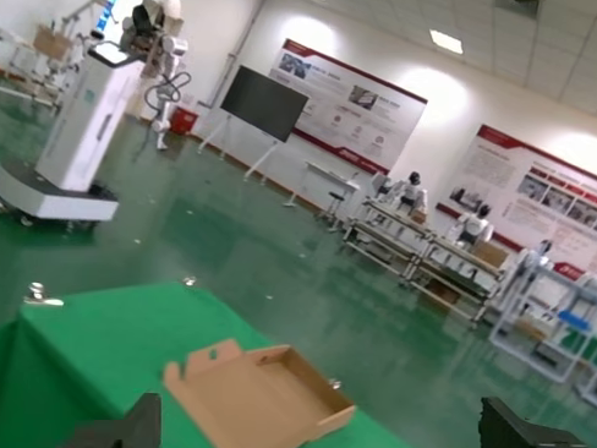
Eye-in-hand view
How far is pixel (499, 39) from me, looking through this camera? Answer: It's 279.5 inches away.
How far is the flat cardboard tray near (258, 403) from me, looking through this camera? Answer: It's 40.4 inches away.
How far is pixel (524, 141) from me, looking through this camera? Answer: It's 326.8 inches away.
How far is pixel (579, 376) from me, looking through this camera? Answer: It's 267.1 inches away.
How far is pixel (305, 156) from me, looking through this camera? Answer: It's 373.3 inches away.
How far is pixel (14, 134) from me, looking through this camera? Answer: It's 177.0 inches away.
